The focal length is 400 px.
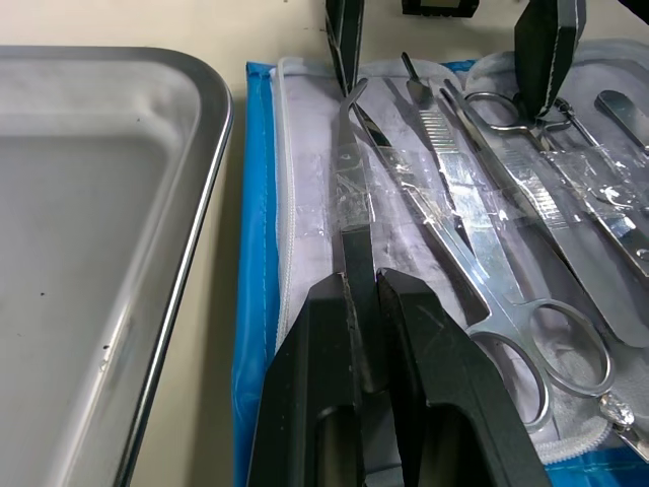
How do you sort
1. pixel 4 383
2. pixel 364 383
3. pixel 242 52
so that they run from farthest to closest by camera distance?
pixel 242 52, pixel 4 383, pixel 364 383

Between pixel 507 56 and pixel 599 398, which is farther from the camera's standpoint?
pixel 507 56

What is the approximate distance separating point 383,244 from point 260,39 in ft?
0.548

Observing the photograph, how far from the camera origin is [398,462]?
8.2cm

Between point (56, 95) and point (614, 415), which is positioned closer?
point (614, 415)

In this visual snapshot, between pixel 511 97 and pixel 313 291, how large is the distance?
0.142m

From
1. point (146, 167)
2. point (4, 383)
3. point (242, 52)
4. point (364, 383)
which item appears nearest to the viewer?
point (364, 383)

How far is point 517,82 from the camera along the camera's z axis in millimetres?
175

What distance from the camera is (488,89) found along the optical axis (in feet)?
0.575

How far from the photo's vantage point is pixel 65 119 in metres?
0.176

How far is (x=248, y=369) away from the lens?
0.094 meters

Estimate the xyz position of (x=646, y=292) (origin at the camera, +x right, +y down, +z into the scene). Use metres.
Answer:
(0.094, 0.014, 0.114)

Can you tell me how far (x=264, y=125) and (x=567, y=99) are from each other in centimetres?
13.3

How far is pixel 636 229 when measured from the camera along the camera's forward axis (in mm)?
125

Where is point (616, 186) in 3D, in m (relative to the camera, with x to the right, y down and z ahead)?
(0.102, -0.020, 0.138)

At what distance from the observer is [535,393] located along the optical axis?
9.7cm

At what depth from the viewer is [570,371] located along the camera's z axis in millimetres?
102

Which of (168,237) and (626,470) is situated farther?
(168,237)

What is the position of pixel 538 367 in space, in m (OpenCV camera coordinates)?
(0.054, 0.031, 0.099)

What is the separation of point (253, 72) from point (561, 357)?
156 mm

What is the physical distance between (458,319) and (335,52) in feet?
0.387

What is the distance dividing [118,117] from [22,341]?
0.332 feet

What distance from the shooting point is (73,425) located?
0.347 ft
